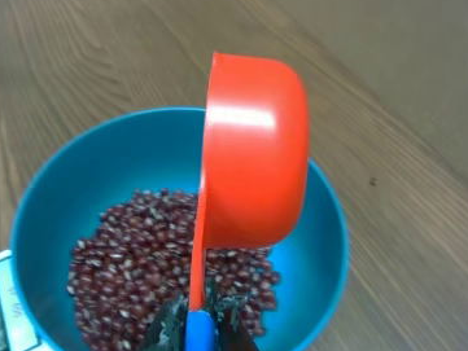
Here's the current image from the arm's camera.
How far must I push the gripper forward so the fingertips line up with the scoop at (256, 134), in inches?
1.1in
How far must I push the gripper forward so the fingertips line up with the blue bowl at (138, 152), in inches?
7.2in
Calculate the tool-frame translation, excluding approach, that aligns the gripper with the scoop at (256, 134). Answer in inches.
0.4in right / 1.4in up
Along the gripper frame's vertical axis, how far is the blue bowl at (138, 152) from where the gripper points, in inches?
1.3in down
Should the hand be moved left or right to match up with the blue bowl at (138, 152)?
Left
